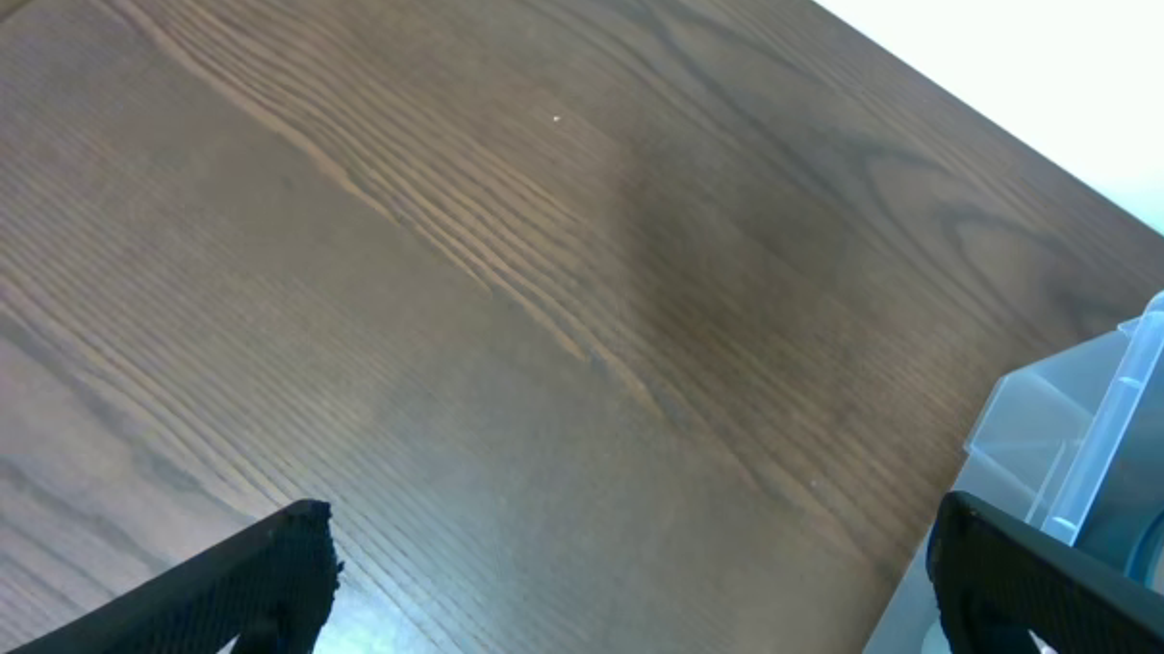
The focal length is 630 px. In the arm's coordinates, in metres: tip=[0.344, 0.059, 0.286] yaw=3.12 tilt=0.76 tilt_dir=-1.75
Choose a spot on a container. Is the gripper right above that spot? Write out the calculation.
Container: at (1101, 439)
Going straight down, the gripper lands at: (543, 504)
Gap right in the image ≈ 0.253 m
Gap up in the image ≈ 0.030 m
Image right, in the arm's axes = (cos(yaw), sin(yaw)) = (cos(3.12), sin(3.12)) = (-1.000, 0.022)
Image up, in the arm's axes = (-sin(yaw), cos(yaw)) = (-0.022, -1.000)
Move = gap right × image right + gap up × image up = 0.253 × (-1.000, 0.022) + 0.030 × (-0.022, -1.000) = (-0.254, -0.024) m
Target = tip + move = (0.344, 0.059) + (-0.254, -0.024) = (0.090, 0.035) m
Length of the move = √((-0.254)² + (-0.024)²) = 0.255 m
Lined up (within 0.02 m)? 0.255 ≥ 0.02, so no
